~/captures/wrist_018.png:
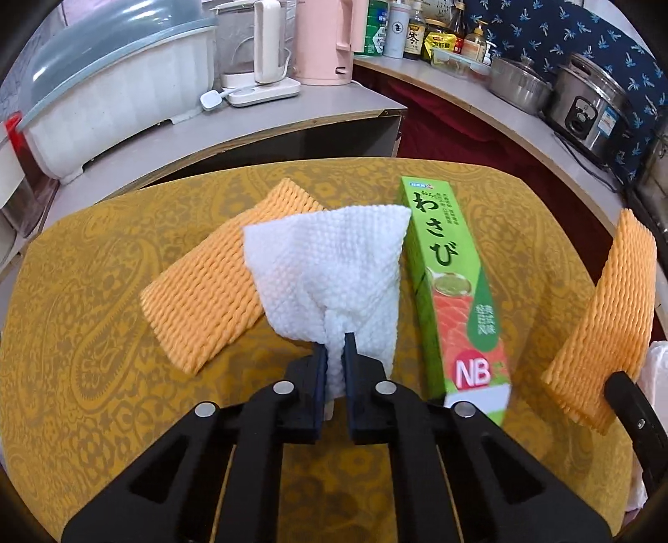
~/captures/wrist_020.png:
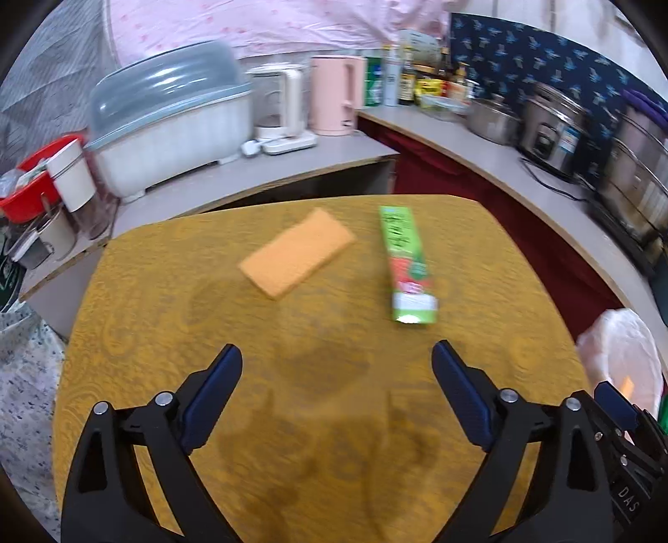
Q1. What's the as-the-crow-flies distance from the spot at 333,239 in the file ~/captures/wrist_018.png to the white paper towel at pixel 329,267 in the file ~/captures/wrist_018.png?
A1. 15 millimetres

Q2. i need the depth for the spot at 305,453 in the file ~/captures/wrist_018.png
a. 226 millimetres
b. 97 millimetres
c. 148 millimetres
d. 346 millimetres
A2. b

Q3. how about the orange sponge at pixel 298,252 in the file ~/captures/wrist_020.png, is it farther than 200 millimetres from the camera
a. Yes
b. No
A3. a

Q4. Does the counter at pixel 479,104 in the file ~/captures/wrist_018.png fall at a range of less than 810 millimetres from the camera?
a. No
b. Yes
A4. b

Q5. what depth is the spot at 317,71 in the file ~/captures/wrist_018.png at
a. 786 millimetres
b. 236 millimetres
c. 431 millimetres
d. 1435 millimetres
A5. c

